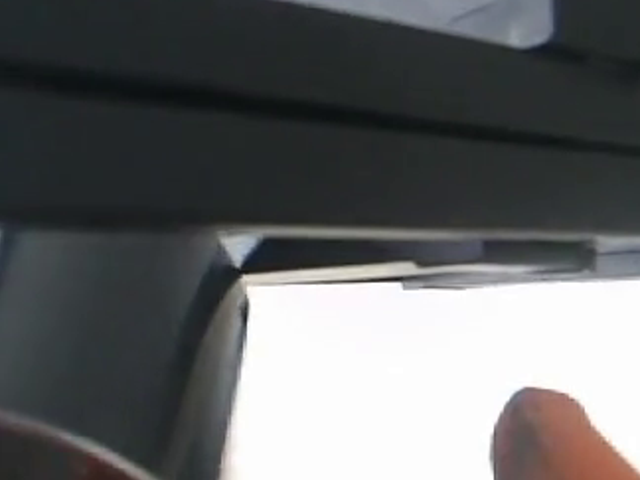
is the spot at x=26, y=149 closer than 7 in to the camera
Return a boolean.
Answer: True
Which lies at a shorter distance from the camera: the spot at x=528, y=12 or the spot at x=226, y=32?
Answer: The spot at x=226, y=32
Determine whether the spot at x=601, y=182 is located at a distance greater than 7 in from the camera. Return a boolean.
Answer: False
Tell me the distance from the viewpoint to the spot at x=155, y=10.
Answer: 3.1 in
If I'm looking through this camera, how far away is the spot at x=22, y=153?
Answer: 2.9 in
